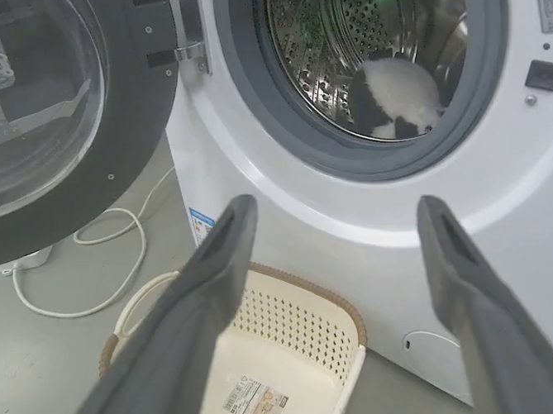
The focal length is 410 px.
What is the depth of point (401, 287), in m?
0.51
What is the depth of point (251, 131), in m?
0.56
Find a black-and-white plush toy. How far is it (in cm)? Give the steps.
Pixel: (395, 102)
Endpoints: (348, 98), (439, 98)
Span in pixels = 439 − 348 = 91 px
Actual span ≈ 14.7 cm
Distance from the camera = focal length × actual span / span in pixels = 410 × 14.7 / 91 = 66.2 cm
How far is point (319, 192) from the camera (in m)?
0.54
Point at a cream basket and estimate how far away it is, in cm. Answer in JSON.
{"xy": [292, 341], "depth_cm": 63.5}
